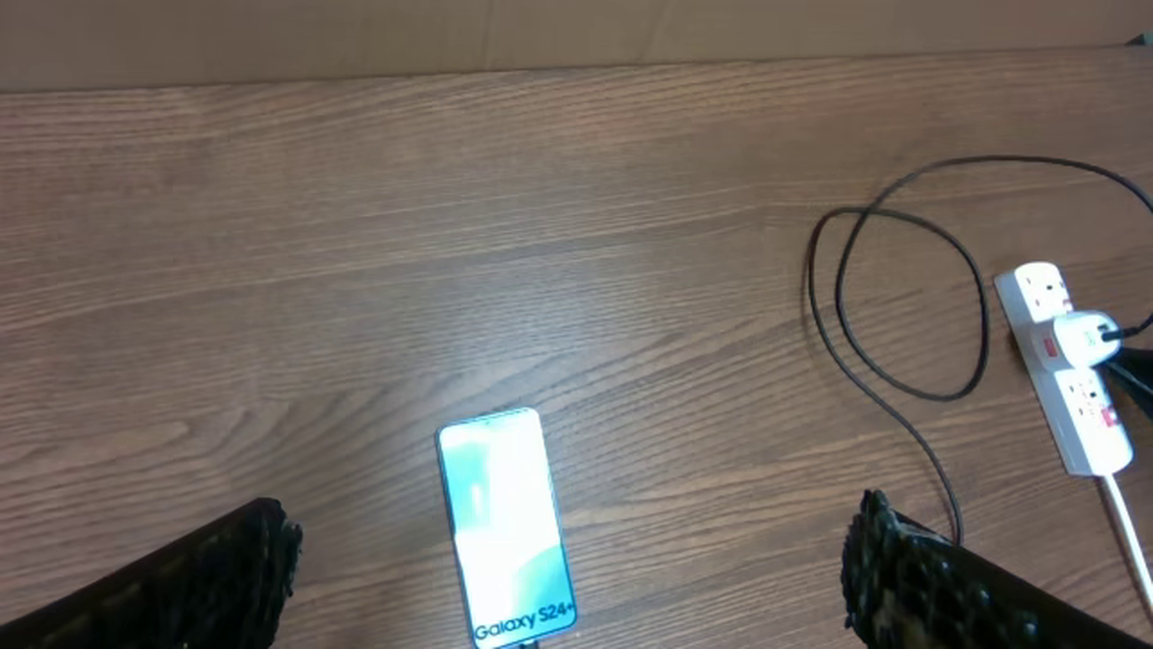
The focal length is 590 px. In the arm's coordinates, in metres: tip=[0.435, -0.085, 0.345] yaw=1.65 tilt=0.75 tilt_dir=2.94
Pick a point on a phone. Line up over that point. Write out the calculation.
Phone: at (494, 460)
Where the gripper would land: (454, 492)
Gap right in the image ≈ 0.028 m
Gap up in the image ≈ 0.023 m
Image right, in the arm's axes = (cos(yaw), sin(yaw)) = (cos(1.65), sin(1.65)) = (-0.079, 0.997)
Image up, in the arm's axes = (-sin(yaw), cos(yaw)) = (-0.997, -0.079)
Move = gap right × image right + gap up × image up = 0.028 × (-0.079, 0.997) + 0.023 × (-0.997, -0.079) = (-0.025, 0.026) m
Target = tip + move = (0.435, -0.085) + (-0.025, 0.026) = (0.410, -0.059) m
Distance to move = √((-0.025)² + 0.026²) = 0.036 m
Lined up before the move (within 0.02 m)? 0.036 ≥ 0.02, so no
